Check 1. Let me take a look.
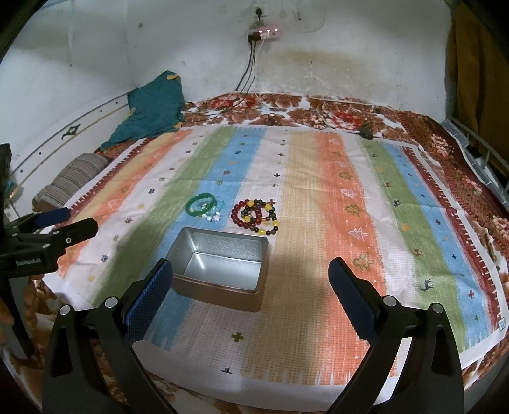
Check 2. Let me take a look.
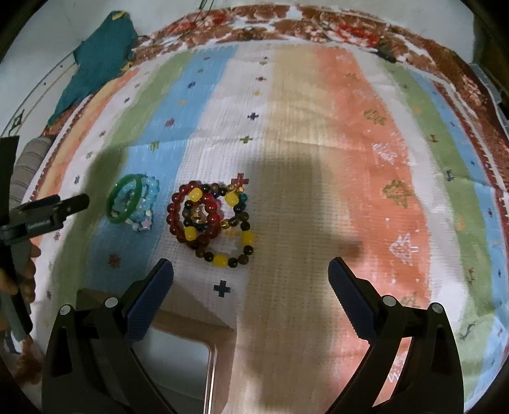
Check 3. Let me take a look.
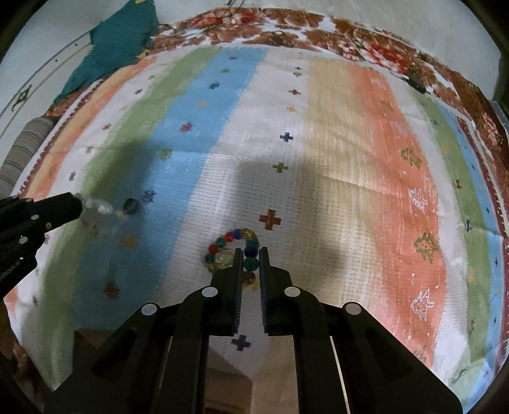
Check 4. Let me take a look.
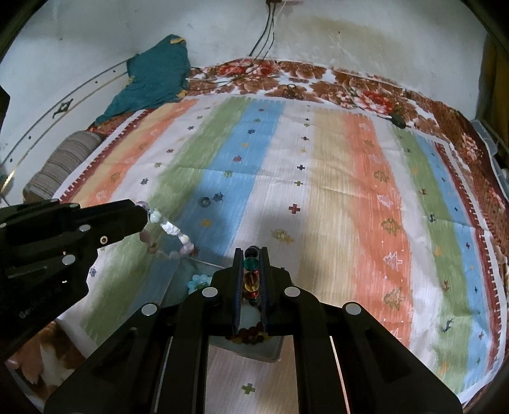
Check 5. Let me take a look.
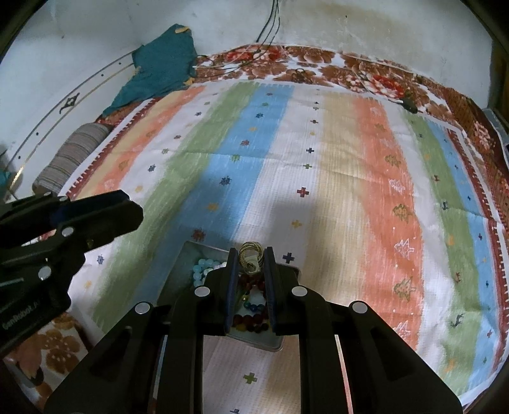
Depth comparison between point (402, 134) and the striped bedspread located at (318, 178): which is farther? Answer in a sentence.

For point (402, 134) versus the striped bedspread located at (318, 178), the deeper object is point (402, 134).

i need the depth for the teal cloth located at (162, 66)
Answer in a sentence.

The camera is separated from the teal cloth located at (162, 66) by 26.7 inches.

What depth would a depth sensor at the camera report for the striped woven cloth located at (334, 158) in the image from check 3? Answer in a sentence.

Judging by eye, the striped woven cloth located at (334, 158) in the image from check 3 is 8.2 inches from the camera.

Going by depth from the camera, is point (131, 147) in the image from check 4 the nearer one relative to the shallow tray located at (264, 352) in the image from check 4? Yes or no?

no

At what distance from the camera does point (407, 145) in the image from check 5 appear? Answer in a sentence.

Point (407, 145) in the image from check 5 lies at roughly 14.4 inches from the camera.

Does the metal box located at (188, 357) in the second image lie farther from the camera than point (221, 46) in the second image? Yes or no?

no

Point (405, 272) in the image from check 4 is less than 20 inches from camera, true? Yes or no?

yes

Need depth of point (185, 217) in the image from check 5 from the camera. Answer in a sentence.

The distance between the camera and point (185, 217) in the image from check 5 comes out to 12.5 inches.

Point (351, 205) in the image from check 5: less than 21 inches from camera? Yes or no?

yes

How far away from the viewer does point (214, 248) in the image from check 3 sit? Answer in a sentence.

The depth of point (214, 248) in the image from check 3 is 6.8 inches.

